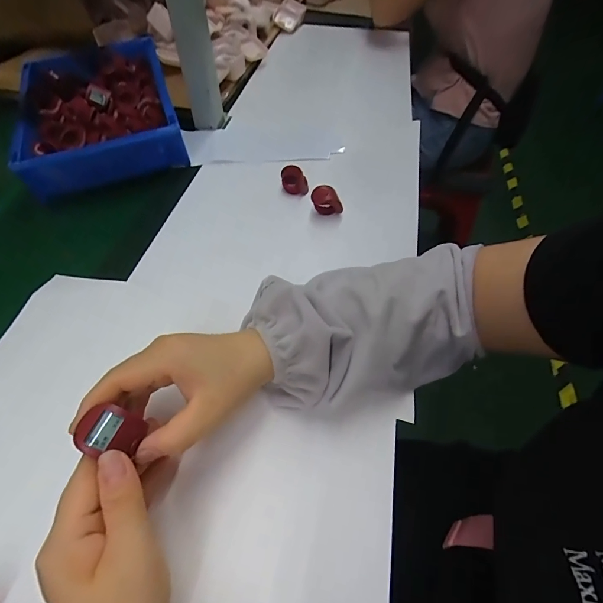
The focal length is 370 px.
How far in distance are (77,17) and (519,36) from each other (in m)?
0.887

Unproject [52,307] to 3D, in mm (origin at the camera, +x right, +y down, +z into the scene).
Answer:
(-484, 11, 725)

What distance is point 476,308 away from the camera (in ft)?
1.042

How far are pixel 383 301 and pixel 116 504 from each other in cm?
22.5

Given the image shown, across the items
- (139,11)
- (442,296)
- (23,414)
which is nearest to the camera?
(442,296)

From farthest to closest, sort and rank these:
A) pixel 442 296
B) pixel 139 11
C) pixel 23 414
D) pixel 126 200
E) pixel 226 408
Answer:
pixel 139 11 → pixel 23 414 → pixel 126 200 → pixel 442 296 → pixel 226 408

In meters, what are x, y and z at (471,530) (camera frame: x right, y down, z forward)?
(0.165, 0.223, 0.362)

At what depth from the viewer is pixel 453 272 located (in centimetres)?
32.2

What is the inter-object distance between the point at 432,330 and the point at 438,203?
34.75 inches

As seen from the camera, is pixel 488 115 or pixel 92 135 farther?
pixel 488 115

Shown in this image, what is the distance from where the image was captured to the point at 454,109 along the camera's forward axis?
0.908 meters

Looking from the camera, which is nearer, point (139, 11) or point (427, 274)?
point (427, 274)

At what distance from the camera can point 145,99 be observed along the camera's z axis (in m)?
0.572

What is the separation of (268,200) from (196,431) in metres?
0.473

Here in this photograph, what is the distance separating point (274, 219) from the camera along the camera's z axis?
672mm

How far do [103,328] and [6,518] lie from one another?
1.211ft

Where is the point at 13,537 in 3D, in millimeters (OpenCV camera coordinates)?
(-513, 420, 664)

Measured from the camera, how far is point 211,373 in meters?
0.252

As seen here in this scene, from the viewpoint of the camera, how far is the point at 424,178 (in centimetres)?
97.7

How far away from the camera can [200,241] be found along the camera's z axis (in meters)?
0.714

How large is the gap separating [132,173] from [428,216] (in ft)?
2.963

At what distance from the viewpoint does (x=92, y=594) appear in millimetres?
185

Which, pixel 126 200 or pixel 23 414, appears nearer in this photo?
pixel 126 200
